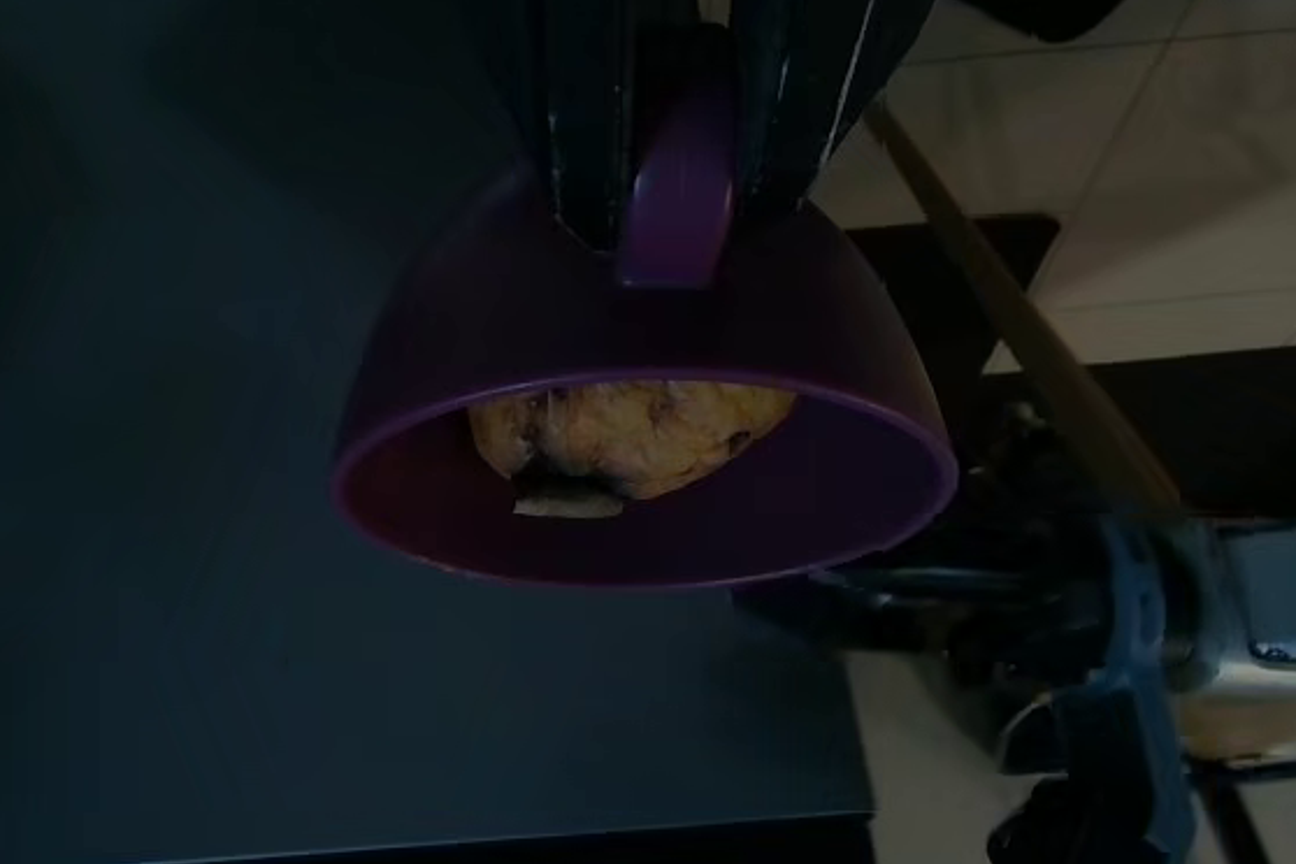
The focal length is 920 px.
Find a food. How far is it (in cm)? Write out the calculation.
Position in the image: (581, 449)
Opposite edges: (490, 464), (775, 426)
Size in the image = sqrt((775 - 490)**2 + (464 - 426)**2) = 288 px
Physical size ~ 5.1 cm
Distance = focal length * physical size / size in the image = 920 * 5.1 / 288 = 16.3 cm
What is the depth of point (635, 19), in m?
0.07
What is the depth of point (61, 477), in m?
0.45
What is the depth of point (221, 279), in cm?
51.0
